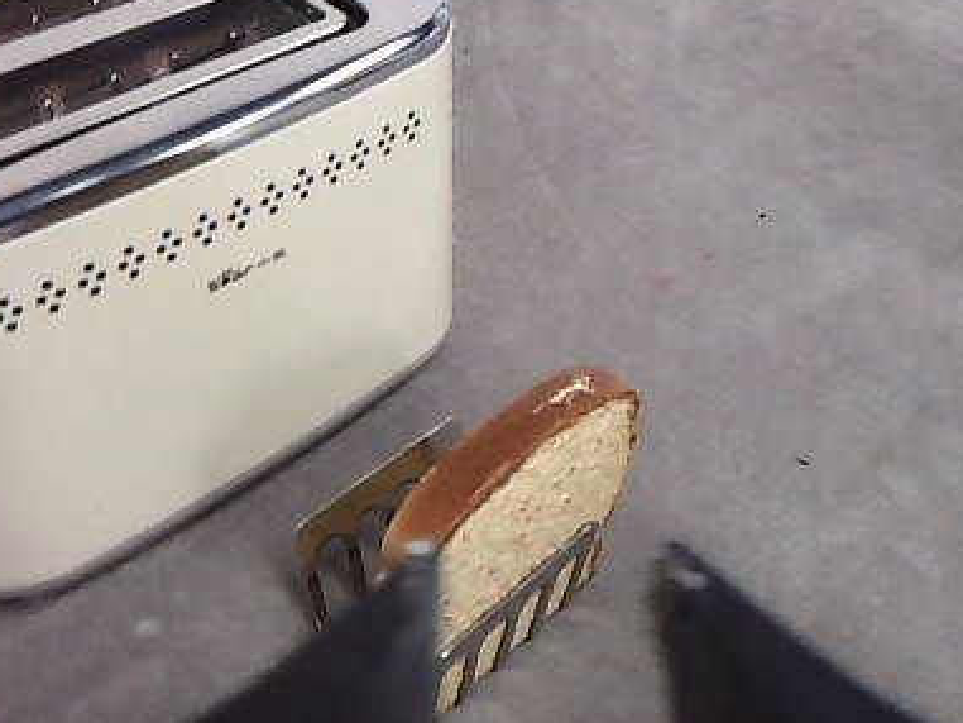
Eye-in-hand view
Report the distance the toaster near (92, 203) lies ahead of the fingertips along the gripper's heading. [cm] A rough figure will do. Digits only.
22
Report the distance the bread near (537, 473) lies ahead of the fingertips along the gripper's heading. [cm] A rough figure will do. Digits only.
18
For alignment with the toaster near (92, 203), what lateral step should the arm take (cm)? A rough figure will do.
14 left
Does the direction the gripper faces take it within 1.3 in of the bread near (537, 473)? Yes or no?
No
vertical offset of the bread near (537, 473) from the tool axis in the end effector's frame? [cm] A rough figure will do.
8 down
